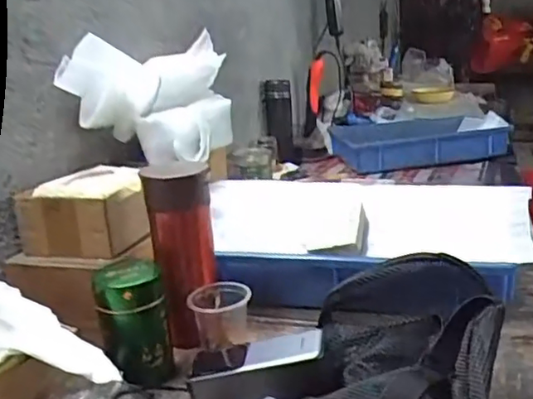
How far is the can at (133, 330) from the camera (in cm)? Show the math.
Edge pixels: (123, 258), (145, 386)
True span ≈ 13.4 cm
Apparent span = √((145 − 123)² + (386 − 258)²) = 130 px
Focal length ≈ 580 px
Distance = focal length × true span ÷ apparent span = 580 × 13.4 ÷ 130 = 59.8 cm
